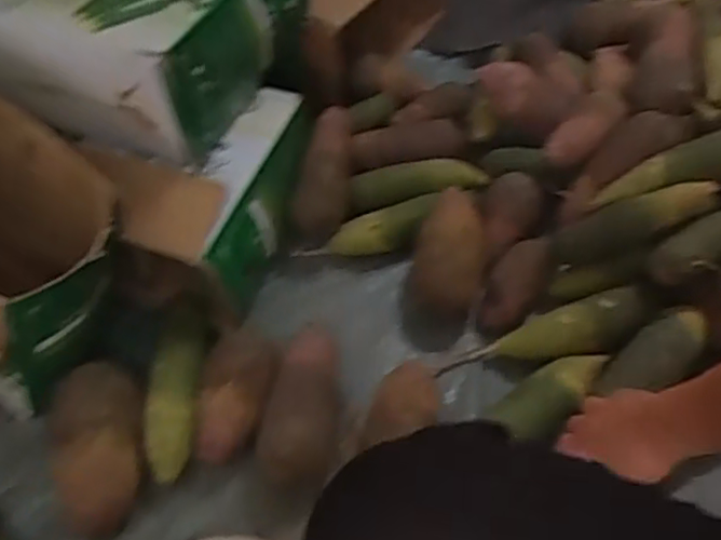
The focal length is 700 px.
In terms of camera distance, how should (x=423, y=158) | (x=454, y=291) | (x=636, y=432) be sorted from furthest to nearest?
(x=423, y=158) → (x=454, y=291) → (x=636, y=432)

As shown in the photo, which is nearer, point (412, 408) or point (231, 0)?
point (412, 408)

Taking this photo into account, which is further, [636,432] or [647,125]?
[647,125]

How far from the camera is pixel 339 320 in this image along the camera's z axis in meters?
0.821

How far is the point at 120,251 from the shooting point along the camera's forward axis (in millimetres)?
830

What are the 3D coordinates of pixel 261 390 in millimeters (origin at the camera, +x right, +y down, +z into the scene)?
(-100, 121, 701)

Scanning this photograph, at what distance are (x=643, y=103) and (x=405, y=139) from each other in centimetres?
31.6

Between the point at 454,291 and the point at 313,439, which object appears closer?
the point at 313,439

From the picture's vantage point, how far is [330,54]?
3.076ft

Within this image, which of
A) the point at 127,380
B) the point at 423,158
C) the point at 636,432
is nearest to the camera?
the point at 636,432

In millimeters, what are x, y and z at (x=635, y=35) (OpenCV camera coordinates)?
(402, -343, 1016)

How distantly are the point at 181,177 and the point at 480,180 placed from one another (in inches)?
15.70

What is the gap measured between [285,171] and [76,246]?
0.251 metres

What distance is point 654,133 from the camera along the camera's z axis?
873mm

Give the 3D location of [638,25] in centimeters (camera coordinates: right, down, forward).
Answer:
(40.5, -35.6, 101.2)

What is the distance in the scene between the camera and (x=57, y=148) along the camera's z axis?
0.641 m

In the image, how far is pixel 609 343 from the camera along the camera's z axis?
76.1 cm

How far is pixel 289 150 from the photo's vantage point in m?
0.832

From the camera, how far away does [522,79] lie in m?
0.905

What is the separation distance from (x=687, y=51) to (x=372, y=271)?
0.486m

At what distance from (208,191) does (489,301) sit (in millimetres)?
340

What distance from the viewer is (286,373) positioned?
0.653m

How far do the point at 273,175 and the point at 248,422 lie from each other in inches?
11.36
